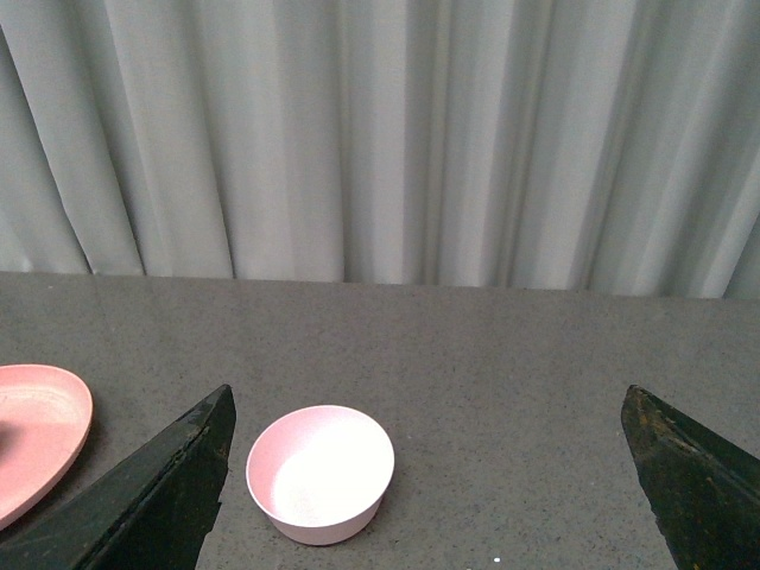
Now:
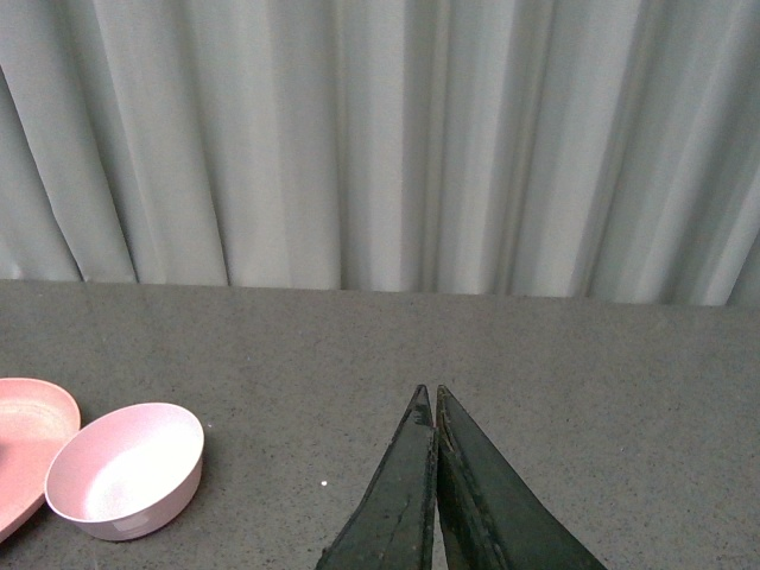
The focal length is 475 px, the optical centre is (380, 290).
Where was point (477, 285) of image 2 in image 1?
[478, 278]
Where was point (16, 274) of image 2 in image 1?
[26, 267]
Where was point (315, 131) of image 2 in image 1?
[319, 126]
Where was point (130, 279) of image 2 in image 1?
[137, 272]
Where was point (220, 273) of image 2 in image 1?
[225, 266]
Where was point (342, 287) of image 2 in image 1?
[345, 280]
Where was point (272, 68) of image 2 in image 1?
[277, 64]
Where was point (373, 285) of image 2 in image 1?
[375, 278]
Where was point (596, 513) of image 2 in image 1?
[592, 493]
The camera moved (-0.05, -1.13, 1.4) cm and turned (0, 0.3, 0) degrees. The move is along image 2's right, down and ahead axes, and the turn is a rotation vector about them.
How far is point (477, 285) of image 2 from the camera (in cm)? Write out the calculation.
Match in image 1: (478, 278)
Lens distortion: small
Corrected for the turn = (478, 278) rotated by (0, -0.3, 0) degrees = (475, 278)
Shift in y = 278 - 285 = -7 px, too small to triangulate
Depth by eye ≈ 72.8 cm
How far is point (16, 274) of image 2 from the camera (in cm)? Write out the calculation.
Match in image 1: (26, 267)
Lens distortion: small
Corrected for the turn = (26, 267) rotated by (0, -0.3, 0) degrees = (22, 267)
Shift in y = 267 - 274 = -7 px, too small to triangulate
Depth by eye ≈ 74.4 cm
